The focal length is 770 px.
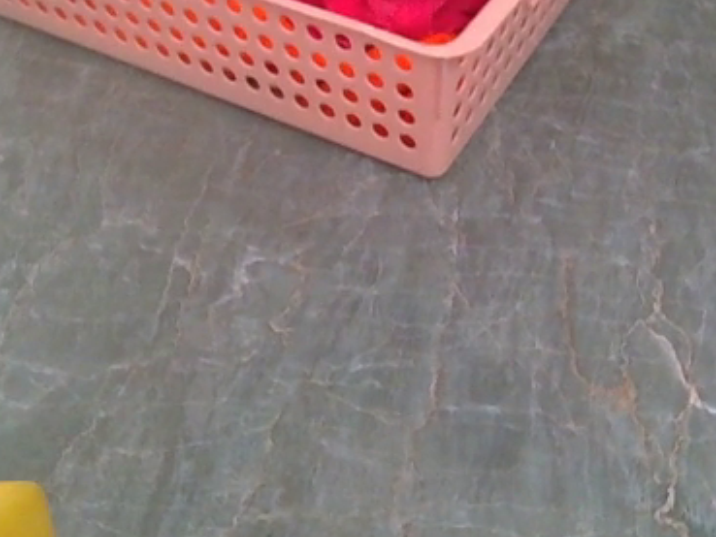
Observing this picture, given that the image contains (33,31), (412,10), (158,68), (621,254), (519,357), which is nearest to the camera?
(519,357)

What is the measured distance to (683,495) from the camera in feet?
0.853

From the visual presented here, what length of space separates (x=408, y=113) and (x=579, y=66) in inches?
4.99

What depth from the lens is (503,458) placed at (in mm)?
275

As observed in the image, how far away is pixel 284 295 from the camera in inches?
12.83

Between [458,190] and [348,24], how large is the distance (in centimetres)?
9.6

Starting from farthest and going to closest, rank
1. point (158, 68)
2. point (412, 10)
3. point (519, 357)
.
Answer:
point (158, 68)
point (412, 10)
point (519, 357)

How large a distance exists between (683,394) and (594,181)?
0.112 metres

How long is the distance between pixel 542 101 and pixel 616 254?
10.3 cm

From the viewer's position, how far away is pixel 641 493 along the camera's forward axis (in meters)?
0.262

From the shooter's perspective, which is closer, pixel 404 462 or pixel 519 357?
pixel 404 462

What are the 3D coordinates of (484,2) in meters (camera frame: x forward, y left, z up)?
(0.381, -0.065, 0.137)

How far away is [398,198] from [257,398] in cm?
11.4

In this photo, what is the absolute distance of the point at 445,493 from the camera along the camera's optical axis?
0.269 m

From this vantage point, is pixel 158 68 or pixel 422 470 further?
pixel 158 68

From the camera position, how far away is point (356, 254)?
1.102 feet

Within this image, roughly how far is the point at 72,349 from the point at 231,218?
0.088 metres

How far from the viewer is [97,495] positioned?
0.280m

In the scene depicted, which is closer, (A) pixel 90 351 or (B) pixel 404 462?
(B) pixel 404 462

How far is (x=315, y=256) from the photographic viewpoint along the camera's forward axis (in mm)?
337

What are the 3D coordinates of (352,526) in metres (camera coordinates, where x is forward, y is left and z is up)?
(0.266, 0.002, -0.087)

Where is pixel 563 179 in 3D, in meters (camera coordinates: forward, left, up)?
(0.353, -0.097, 0.042)

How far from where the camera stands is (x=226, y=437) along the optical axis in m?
0.289
